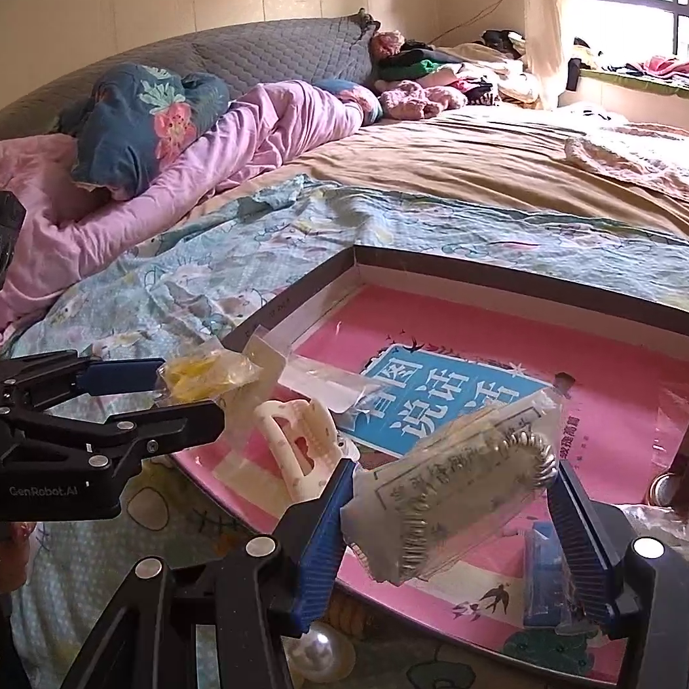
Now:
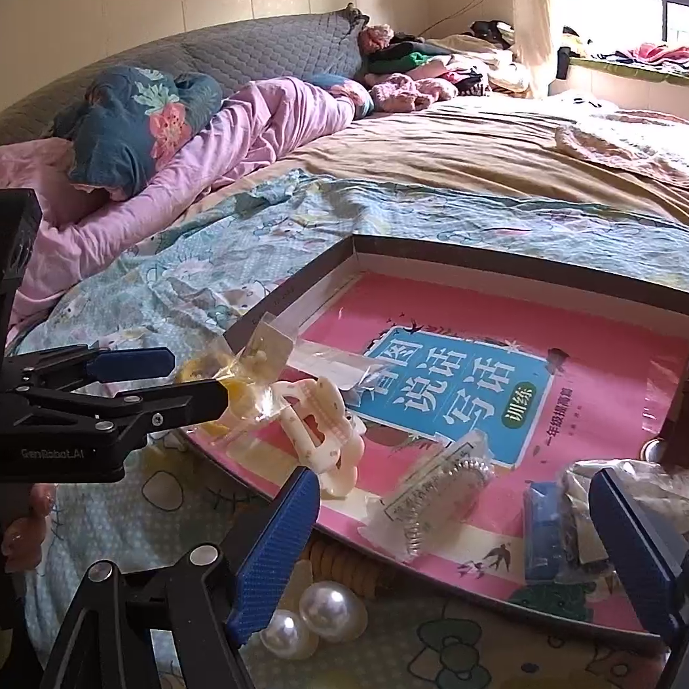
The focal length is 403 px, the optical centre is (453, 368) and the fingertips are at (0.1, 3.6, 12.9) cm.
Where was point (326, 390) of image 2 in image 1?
[318, 412]
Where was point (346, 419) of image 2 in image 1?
[338, 445]
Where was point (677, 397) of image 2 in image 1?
out of view
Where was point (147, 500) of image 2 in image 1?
[131, 518]
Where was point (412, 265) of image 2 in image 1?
[415, 279]
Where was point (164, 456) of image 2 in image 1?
[151, 472]
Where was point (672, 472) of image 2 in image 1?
[686, 517]
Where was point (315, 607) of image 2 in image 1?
[299, 648]
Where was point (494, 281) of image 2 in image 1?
[500, 298]
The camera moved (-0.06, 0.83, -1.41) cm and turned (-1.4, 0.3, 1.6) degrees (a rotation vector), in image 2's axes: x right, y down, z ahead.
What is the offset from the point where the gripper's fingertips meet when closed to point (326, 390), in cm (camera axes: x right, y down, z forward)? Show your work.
In image 1: (318, 412)
Lens distortion: too large to triangulate
Depth ≈ 20.5 cm
Right of the camera ≈ -6.7 cm
Down from the camera ≈ 1.1 cm
Offset = (right, down, depth) - fingertips = (-6.7, 1.1, 20.5) - (0.1, 3.6, 12.9) = (-6.8, -2.5, 7.6) cm
Between the fingers? no
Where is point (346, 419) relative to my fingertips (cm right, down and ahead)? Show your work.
In image 1: (338, 445)
Lens distortion: too large to triangulate
Depth ≈ 19.6 cm
Right of the camera ≈ -5.4 cm
Down from the camera ≈ 2.6 cm
Offset = (right, down, depth) - fingertips = (-5.4, 2.6, 19.6) - (0.1, 3.6, 12.9) = (-5.5, -1.0, 6.7) cm
Between the fingers? no
